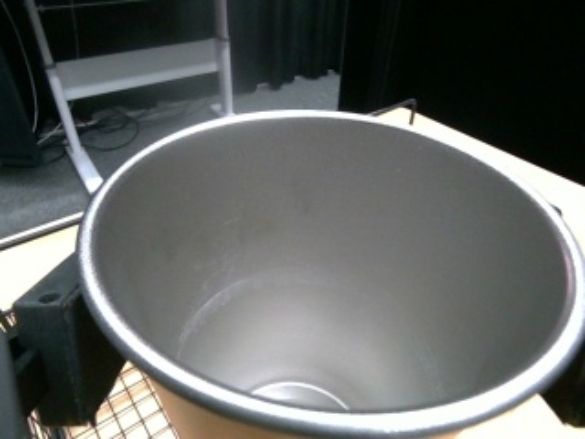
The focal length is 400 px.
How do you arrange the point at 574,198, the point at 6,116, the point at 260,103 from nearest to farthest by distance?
1. the point at 574,198
2. the point at 6,116
3. the point at 260,103

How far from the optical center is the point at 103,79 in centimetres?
153.9

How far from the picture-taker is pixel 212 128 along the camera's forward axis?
0.281 ft

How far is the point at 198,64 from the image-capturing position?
1.722 meters

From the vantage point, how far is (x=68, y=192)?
1438 millimetres

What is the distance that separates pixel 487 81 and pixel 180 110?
141.6 cm

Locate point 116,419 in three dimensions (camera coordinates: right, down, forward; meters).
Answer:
(-0.112, 0.128, 0.245)

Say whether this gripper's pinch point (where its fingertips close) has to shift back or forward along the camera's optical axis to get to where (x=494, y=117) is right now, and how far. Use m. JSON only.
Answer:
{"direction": "forward", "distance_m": 1.109}

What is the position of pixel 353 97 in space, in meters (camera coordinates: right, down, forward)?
(0.240, -0.482, 1.588)

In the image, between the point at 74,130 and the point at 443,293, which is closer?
the point at 443,293

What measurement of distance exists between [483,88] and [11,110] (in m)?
1.511

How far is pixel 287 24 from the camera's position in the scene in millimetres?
2210

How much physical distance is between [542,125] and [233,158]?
1.248m

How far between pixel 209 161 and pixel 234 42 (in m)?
2.262

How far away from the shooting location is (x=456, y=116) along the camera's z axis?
4.404ft

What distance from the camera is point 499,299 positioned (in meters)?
0.078

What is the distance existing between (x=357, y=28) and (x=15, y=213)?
1379mm

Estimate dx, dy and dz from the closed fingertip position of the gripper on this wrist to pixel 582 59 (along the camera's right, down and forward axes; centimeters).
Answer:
(68.6, -38.9, 86.6)

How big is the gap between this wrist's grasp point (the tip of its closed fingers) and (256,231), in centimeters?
1.7

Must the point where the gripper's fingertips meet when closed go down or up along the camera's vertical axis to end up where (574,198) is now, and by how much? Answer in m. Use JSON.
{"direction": "up", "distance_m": 0.032}

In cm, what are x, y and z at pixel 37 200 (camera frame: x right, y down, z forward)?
(-93.5, -7.0, 139.7)

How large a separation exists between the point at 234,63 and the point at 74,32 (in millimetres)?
840

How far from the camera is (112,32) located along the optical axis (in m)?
1.683

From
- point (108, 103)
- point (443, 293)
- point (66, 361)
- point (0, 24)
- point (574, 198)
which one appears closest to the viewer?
point (66, 361)

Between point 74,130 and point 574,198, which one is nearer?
point 574,198

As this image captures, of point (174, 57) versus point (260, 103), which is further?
point (260, 103)

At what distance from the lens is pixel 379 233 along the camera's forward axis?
0.338 ft
